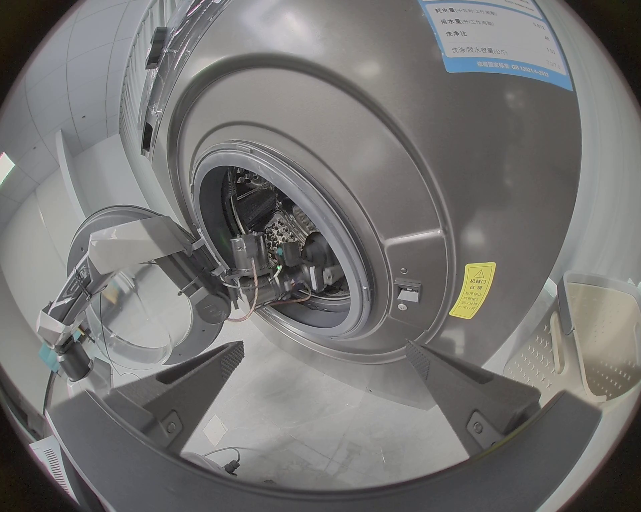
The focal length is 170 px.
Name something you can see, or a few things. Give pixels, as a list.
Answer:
- thin cable (238, 453)
- white tiled wall (54, 100)
- small white square (215, 430)

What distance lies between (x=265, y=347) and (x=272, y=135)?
2.450 feet

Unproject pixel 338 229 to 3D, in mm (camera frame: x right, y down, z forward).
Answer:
(14, -20, 130)

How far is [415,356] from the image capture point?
80 mm

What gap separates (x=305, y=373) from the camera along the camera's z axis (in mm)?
525

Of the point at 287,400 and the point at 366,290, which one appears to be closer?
the point at 366,290

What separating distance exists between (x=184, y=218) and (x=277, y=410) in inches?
24.05

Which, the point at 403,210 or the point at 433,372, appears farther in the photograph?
the point at 403,210

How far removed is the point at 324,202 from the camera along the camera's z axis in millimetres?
123

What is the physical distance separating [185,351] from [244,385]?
286mm

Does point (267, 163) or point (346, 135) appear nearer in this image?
point (346, 135)

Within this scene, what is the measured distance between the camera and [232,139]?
13.1 centimetres

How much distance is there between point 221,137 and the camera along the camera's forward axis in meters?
0.135

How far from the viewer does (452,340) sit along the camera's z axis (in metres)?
0.128

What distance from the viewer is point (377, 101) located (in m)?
0.064

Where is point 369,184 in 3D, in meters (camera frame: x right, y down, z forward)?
(0.030, -0.043, 0.099)

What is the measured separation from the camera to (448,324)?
0.393ft

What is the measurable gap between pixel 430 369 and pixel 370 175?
0.109 m
